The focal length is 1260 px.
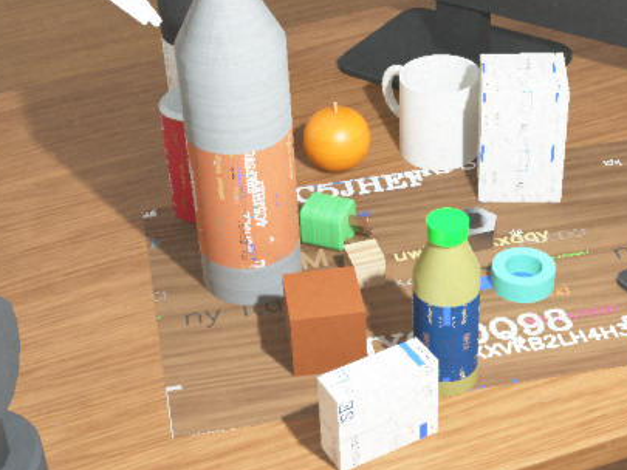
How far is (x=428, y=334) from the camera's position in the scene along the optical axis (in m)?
0.95

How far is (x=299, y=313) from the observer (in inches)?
38.59

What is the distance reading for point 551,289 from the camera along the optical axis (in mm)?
1077

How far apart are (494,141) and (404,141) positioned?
120mm

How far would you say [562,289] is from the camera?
1081 millimetres

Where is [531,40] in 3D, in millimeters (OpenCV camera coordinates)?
(244, -217, 1420)

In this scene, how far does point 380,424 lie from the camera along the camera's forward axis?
91.5cm

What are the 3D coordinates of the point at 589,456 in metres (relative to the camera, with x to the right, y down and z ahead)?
(0.204, 0.165, 0.944)

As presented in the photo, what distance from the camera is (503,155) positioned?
1.16 m

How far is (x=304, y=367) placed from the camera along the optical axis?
1.00m

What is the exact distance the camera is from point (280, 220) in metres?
1.04

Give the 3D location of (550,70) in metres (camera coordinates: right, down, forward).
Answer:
(0.213, -0.149, 1.145)

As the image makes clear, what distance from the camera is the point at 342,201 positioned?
113.3 cm
